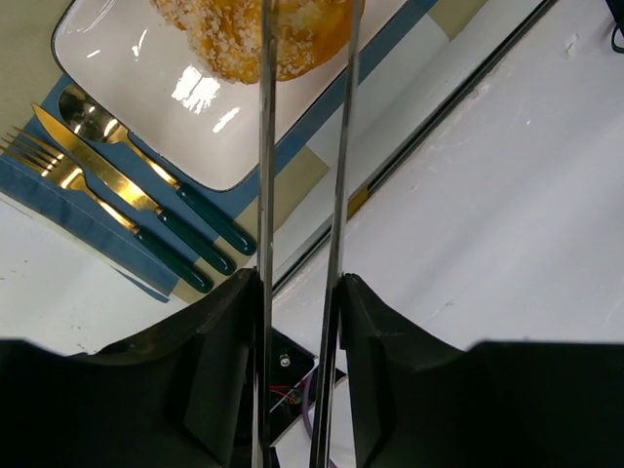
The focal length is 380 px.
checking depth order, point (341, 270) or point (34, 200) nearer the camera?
Point (34, 200)
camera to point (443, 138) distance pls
About 33.9 cm
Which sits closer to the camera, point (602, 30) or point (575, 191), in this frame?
Point (602, 30)
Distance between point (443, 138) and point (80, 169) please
About 30.0 cm
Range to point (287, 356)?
About 39.1 cm
